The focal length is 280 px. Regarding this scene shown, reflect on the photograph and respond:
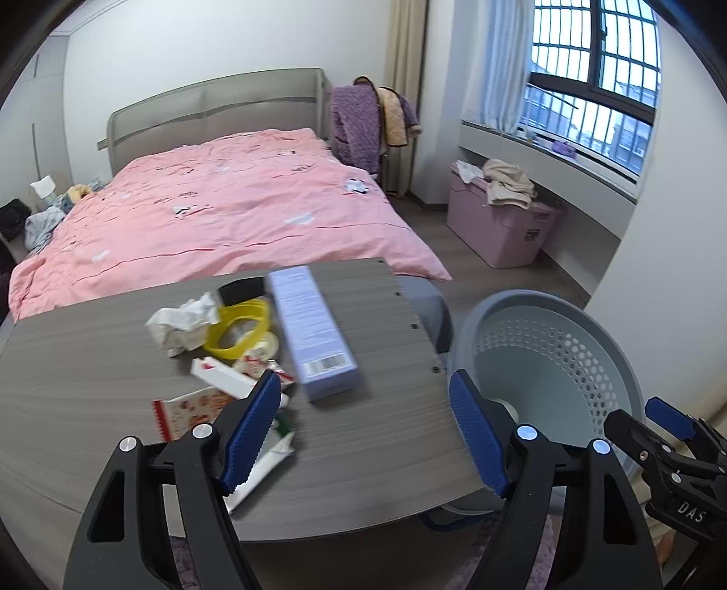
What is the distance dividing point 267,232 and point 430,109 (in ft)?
5.867

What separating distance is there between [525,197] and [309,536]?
1558 millimetres

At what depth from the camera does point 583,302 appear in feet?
4.502

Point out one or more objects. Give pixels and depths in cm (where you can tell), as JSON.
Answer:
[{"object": "pink duvet", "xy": [217, 213], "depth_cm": 67.4}, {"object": "yellow ring", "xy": [238, 334]}, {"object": "white tube", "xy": [267, 459], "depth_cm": 16.8}, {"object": "long lilac box", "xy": [308, 331], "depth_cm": 23.8}, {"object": "pink storage box", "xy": [500, 227], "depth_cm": 136.7}, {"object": "grey wooden table", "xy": [90, 386]}]

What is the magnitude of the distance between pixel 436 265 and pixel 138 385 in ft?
1.955

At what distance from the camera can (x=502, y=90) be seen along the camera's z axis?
1.383 m

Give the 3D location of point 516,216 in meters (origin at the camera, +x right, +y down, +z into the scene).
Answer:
(0.797, -0.489, 1.257)

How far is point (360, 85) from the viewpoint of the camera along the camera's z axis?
1.128 meters

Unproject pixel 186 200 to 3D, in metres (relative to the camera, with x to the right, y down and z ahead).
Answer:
(-0.616, -0.378, 0.769)

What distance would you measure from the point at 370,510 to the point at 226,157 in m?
1.749

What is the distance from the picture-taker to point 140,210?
72.9 centimetres

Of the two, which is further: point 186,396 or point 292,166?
point 292,166

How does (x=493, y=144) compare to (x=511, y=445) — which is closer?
(x=511, y=445)

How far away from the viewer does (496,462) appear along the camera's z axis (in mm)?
66

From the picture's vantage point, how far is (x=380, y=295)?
0.329 meters

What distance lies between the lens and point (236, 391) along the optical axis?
0.194 meters

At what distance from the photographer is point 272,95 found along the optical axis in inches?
61.64

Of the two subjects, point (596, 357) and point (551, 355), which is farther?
point (551, 355)
